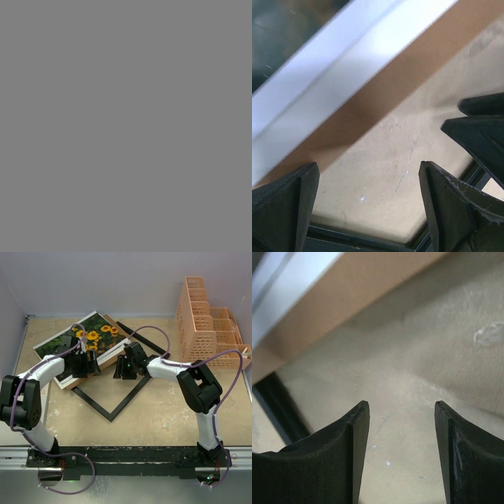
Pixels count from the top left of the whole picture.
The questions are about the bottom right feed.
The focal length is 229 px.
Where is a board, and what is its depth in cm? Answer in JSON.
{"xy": [351, 299], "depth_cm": 12.9}
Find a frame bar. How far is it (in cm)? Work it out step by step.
Position in the image: (279, 404)
Endpoints: (268, 418), (293, 402)
Apparent size = √((293 - 268)² + (418 - 402)²) = 30 px
Physical size ≈ 3.4 cm
Distance from the camera = focal length · physical size / apparent size = 229 · 3.4 / 30 = 26.0 cm
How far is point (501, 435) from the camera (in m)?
0.15
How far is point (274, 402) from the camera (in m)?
0.27
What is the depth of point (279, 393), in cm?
27.5
